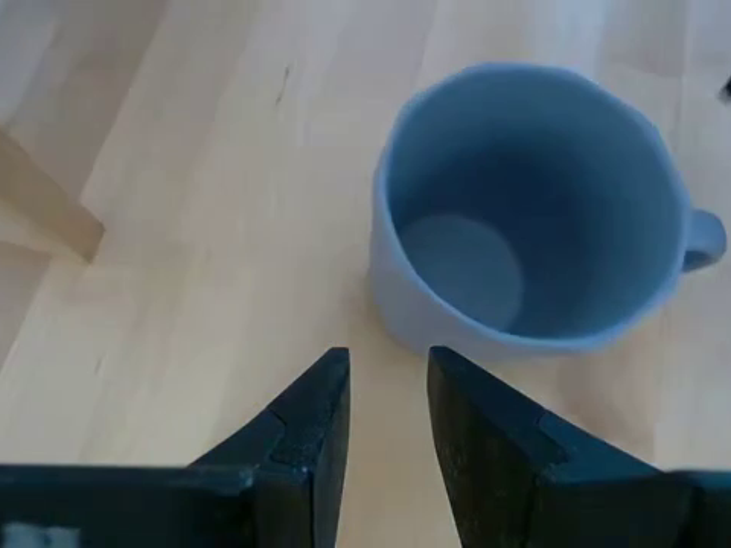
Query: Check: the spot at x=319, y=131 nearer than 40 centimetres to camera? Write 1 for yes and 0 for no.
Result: 1
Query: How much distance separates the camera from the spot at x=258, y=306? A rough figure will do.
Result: 22 centimetres
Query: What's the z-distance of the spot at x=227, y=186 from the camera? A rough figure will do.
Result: 24 centimetres
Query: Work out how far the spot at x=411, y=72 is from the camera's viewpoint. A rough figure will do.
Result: 27 centimetres
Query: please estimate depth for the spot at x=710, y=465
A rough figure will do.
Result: 22 centimetres
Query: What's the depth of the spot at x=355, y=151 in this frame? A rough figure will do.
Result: 25 centimetres
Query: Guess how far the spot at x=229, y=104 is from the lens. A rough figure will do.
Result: 25 centimetres
